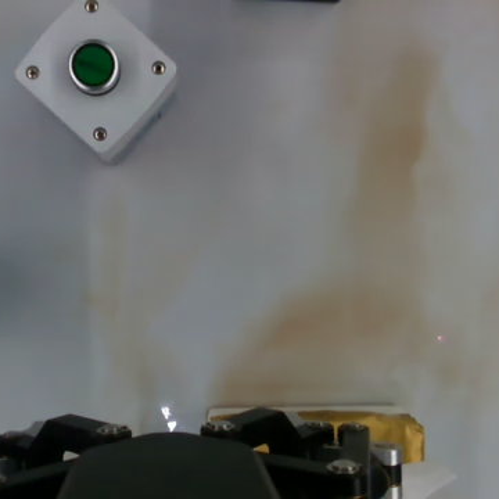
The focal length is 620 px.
0.4 inches: is the green button wider than that? (yes/no)
yes

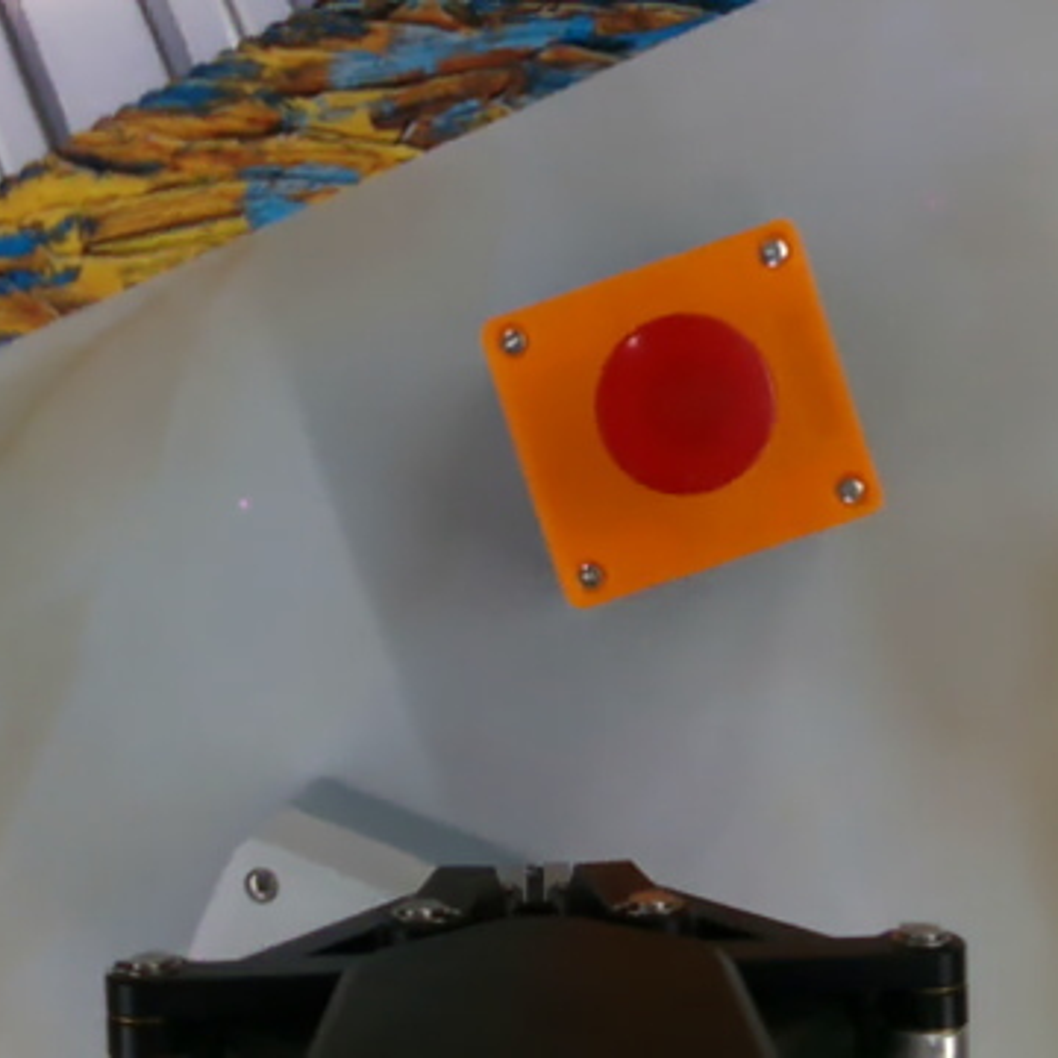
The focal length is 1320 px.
1 inch: is the orange box wider than that? (yes/no)
yes

